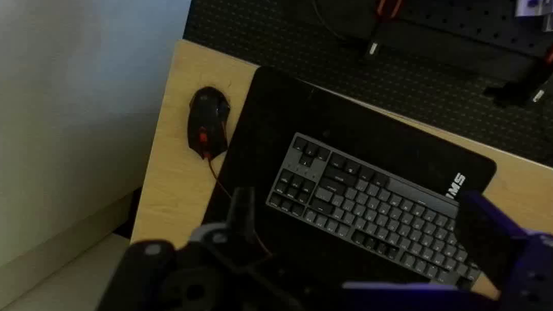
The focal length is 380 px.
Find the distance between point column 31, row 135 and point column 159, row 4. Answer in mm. 508 mm
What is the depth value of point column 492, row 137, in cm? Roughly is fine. Its depth is about 124 cm.
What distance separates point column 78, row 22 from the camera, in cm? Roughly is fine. The camera is 83 cm from point column 78, row 22.
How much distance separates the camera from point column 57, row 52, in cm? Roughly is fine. 81 cm from the camera.
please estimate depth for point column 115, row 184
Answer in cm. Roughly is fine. About 127 cm.
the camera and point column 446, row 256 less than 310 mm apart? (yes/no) no
